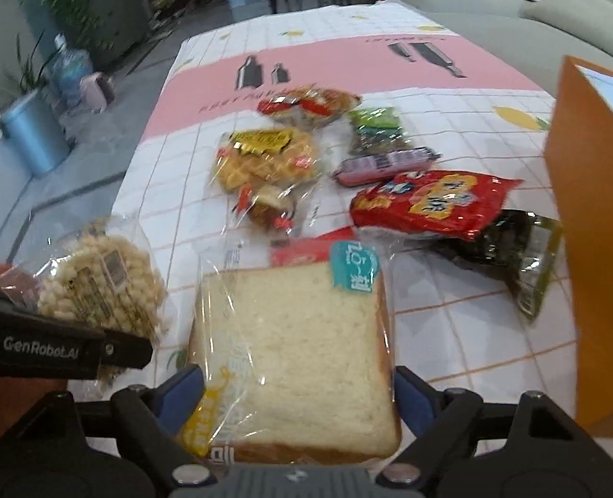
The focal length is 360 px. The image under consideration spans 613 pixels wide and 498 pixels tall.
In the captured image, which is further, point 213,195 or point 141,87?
point 141,87

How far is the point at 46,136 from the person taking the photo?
4.312 feet

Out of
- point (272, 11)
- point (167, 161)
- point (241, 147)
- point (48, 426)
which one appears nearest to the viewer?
point (48, 426)

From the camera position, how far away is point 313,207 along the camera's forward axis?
29.1 centimetres

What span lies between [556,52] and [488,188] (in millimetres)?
653

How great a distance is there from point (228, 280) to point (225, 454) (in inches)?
2.92

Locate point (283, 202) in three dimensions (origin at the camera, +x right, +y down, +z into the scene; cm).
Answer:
(-1.7, -3.5, 26.7)

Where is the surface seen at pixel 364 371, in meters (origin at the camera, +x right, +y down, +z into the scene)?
(0.021, 0.043, 0.120)

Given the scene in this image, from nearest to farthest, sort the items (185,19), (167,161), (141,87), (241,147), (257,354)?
(257,354) → (241,147) → (167,161) → (141,87) → (185,19)

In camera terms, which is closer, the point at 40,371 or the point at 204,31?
the point at 40,371

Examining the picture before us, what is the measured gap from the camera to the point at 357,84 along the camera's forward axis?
0.449 m

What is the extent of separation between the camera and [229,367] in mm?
127

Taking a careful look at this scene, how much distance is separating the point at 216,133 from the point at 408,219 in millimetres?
282

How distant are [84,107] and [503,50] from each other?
235.9 cm

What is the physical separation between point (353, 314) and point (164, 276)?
0.181m

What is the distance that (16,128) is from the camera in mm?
1175

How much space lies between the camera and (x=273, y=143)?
1.028 feet

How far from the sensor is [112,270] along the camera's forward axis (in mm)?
161

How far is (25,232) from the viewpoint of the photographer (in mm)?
1106

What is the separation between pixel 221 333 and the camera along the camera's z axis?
0.137 metres

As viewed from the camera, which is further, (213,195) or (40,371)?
(213,195)

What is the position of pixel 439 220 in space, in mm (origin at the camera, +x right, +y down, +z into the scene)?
(79, -18, 202)

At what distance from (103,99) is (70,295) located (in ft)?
6.899
